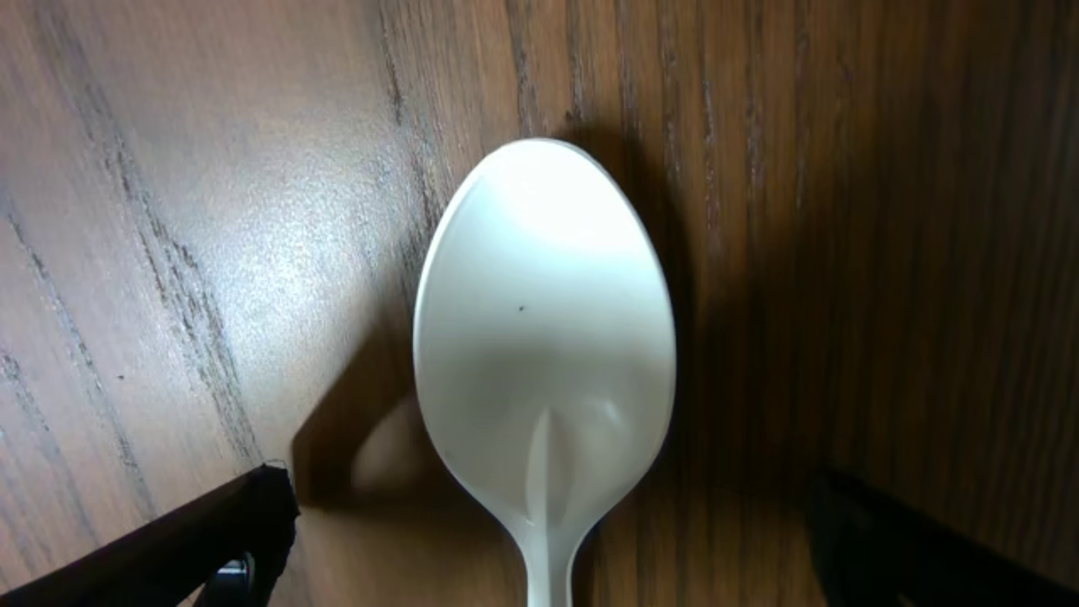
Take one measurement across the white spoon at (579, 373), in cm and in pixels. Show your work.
Real span ≈ 3.7 cm
Edges: (417, 373), (675, 373)
Span in pixels = 675 - 417 = 258 px
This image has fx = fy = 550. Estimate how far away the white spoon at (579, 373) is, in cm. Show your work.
Distance = focal length · real span / span in pixels = 550 · 3.7 / 258 = 7.9 cm
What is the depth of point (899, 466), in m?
0.093
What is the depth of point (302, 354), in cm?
9.0
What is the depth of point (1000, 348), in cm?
8.5
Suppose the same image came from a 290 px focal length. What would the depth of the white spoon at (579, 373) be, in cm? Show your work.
Distance = focal length · real span / span in pixels = 290 · 3.7 / 258 = 4.2 cm
